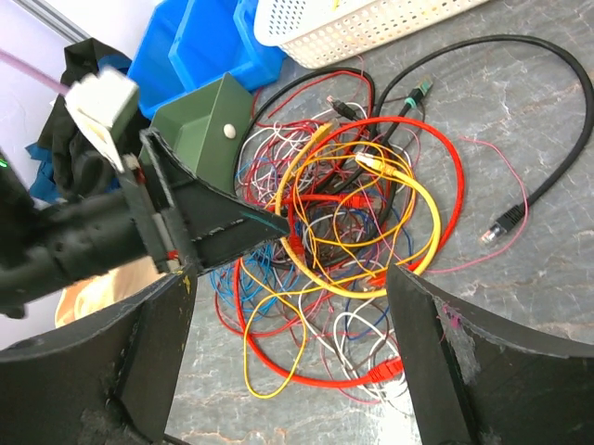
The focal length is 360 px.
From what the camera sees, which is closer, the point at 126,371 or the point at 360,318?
the point at 126,371

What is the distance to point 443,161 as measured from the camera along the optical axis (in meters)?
0.359

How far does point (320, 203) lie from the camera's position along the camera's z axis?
403mm

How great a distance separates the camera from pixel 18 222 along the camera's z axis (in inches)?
8.46

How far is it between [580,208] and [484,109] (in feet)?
0.428

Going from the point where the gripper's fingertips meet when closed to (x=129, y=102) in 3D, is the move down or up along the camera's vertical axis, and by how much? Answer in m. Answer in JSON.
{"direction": "up", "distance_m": 0.109}

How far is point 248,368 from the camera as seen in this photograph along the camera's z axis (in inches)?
15.74

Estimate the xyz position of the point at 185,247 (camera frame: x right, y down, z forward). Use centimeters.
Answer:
(-7.0, 1.6, 23.1)

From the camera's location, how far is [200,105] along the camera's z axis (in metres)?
0.636

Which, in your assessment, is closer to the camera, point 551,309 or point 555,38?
point 551,309

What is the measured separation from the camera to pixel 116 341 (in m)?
0.082

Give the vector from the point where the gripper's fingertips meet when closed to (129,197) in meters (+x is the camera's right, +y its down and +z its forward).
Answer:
(-0.109, -0.038, 0.093)

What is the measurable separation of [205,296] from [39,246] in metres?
0.270

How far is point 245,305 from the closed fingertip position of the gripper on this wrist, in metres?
0.302

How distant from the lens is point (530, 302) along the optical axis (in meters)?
0.272

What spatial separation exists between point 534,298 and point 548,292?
0.036 ft

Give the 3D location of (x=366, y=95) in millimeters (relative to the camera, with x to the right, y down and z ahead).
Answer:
(89, -160, 454)

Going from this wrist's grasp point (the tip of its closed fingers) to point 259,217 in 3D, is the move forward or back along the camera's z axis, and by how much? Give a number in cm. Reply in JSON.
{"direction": "forward", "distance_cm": 12.0}

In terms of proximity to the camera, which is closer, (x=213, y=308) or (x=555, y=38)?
(x=555, y=38)

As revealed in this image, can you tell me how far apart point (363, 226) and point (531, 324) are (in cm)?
16.8

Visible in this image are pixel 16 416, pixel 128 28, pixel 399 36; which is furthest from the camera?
pixel 128 28

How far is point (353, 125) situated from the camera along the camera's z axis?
1.305 feet

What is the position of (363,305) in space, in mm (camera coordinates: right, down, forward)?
(65, 79, 346)

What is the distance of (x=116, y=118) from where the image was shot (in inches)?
9.99

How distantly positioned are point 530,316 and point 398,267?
0.198 meters

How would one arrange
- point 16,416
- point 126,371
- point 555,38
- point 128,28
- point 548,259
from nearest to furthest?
point 16,416 < point 126,371 < point 548,259 < point 555,38 < point 128,28

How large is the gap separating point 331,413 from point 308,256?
153mm
